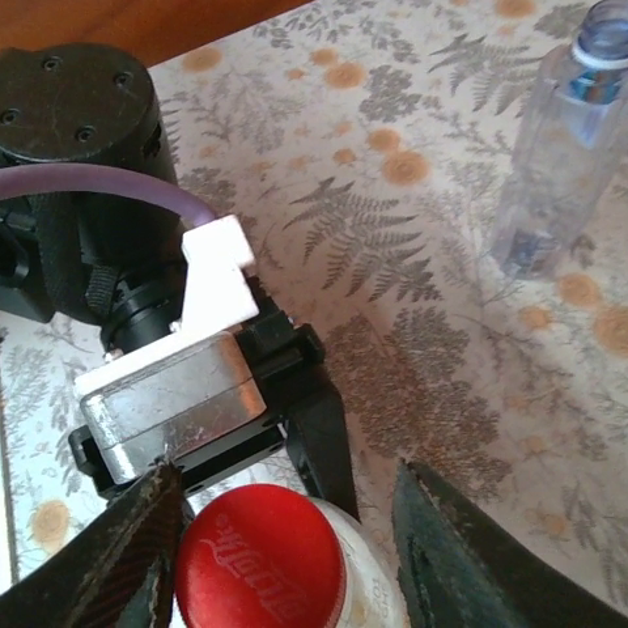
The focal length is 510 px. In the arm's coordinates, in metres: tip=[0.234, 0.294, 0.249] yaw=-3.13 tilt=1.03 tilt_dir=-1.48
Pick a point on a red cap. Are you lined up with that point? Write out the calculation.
Red cap: pixel (258, 561)
Where the gripper would land if it went straight down: (289, 489)
Error right in the image ≈ -0.005 m
Error up in the image ≈ -0.013 m
Image right, in the arm's axes = (cos(yaw), sin(yaw)) = (cos(-3.13), sin(-3.13)) = (-1.000, -0.012)
Image up, in the arm's axes = (-sin(yaw), cos(yaw)) = (0.012, -1.000)
Move = error right × image right + error up × image up = -0.005 × (-1.000, -0.012) + (-0.013) × (0.012, -1.000) = (0.005, 0.013) m
Goal = tip + move = (0.234, 0.294) + (0.005, 0.013) = (0.239, 0.307) m
Distance to move = √(0.005² + 0.013²) = 0.014 m
Lined up (within 0.02 m)? 0.014 < 0.02, so yes
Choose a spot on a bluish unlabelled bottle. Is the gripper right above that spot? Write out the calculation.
Bluish unlabelled bottle: pixel (572, 157)
Where the gripper would land if it went straight down: (289, 489)
Error right in the image ≈ 0.144 m
Error up in the image ≈ 0.195 m
Image right, in the arm's axes = (cos(yaw), sin(yaw)) = (cos(-3.13), sin(-3.13)) = (-1.000, -0.012)
Image up, in the arm's axes = (-sin(yaw), cos(yaw)) = (0.012, -1.000)
Move = error right × image right + error up × image up = 0.144 × (-1.000, -0.012) + 0.195 × (0.012, -1.000) = (-0.142, -0.197) m
Goal = tip + move = (0.234, 0.294) + (-0.142, -0.197) = (0.092, 0.097) m
Distance to move = √((-0.142)² + (-0.197)²) = 0.243 m
Lined up (within 0.02 m)? 0.243 ≥ 0.02, so no
